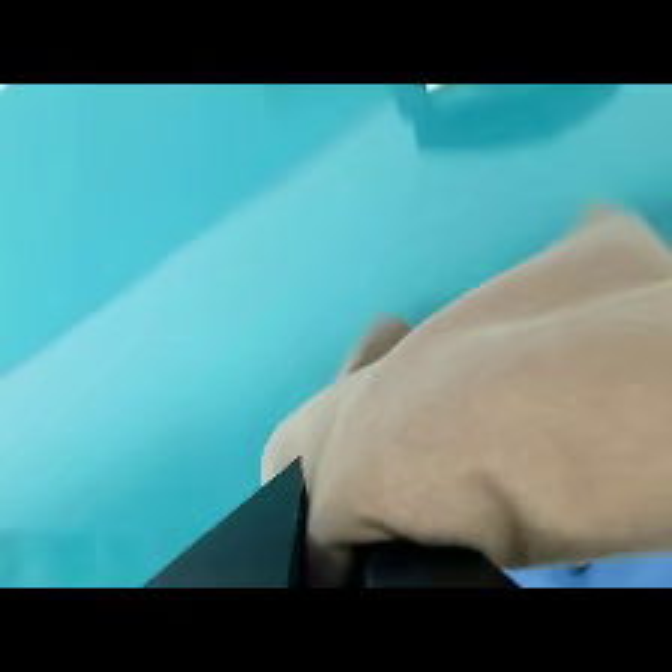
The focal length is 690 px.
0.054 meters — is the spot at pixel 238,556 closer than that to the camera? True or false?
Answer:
False
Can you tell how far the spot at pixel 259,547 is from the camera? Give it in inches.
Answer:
4.6 inches
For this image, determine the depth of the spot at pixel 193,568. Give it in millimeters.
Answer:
110 millimeters
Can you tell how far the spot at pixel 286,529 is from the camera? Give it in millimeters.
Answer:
129 millimeters
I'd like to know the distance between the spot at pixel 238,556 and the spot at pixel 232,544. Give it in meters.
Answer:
0.006 meters
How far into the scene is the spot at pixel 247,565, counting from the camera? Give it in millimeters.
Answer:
110 millimeters
